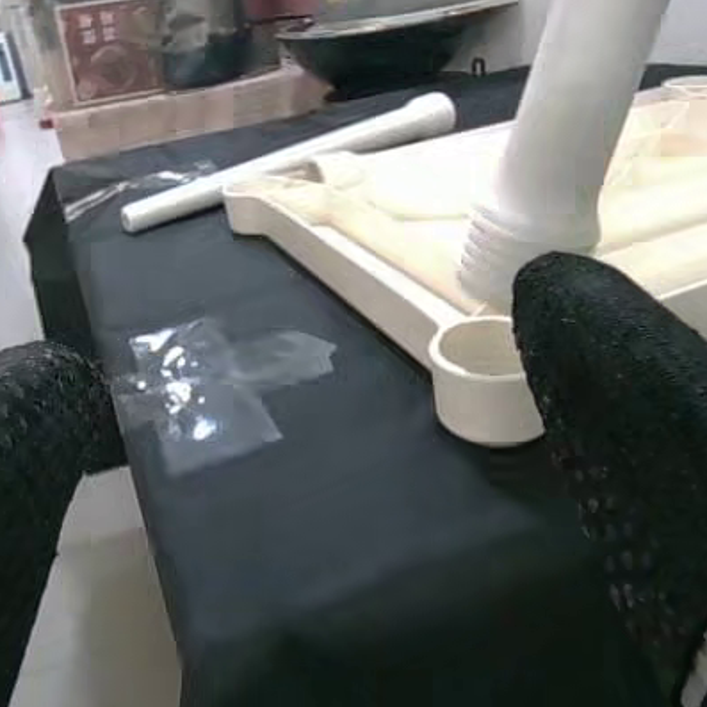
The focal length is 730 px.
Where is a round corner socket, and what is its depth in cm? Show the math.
Position in the image: (485, 405)
Edge pixels: (460, 323), (498, 447)
Span in pixels = √((498 − 460)² + (447 − 323)²) = 130 px
True span ≈ 5.8 cm
Depth = focal length × true span / span in pixels = 730 × 5.8 / 130 = 32.6 cm
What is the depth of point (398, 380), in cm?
36.6
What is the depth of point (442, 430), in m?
0.323
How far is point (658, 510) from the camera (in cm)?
7.0
